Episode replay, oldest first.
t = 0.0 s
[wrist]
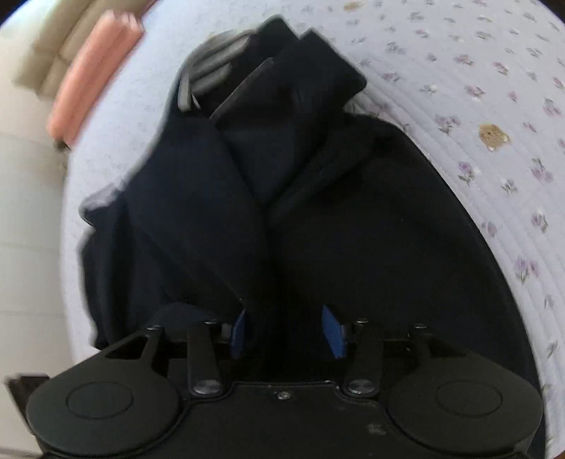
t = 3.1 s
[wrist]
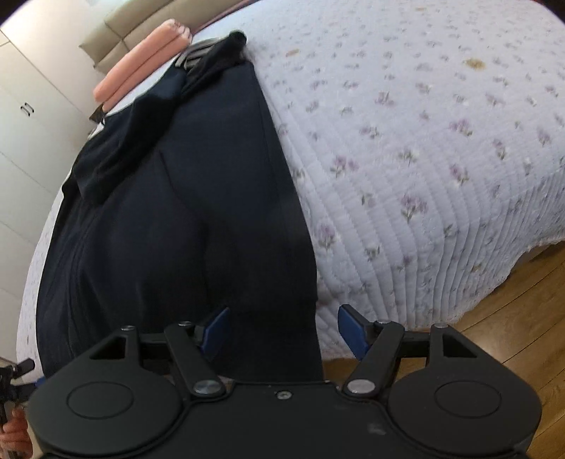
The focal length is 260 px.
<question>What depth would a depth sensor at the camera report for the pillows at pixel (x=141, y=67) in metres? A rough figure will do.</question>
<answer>Roughly 0.99 meters from the viewpoint.</answer>
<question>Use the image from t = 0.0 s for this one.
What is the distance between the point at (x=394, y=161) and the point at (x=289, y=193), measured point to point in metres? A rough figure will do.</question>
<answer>About 0.07 meters, straight-line.</answer>
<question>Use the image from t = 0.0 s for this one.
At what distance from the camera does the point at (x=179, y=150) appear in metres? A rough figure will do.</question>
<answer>It's roughly 0.19 meters from the lens.</answer>
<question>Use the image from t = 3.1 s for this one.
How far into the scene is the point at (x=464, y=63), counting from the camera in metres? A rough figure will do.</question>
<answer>The camera is 0.15 meters from the point at (x=464, y=63).</answer>
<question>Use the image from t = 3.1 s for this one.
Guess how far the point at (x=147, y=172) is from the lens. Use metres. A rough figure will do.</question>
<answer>It's roughly 0.26 meters from the lens.</answer>
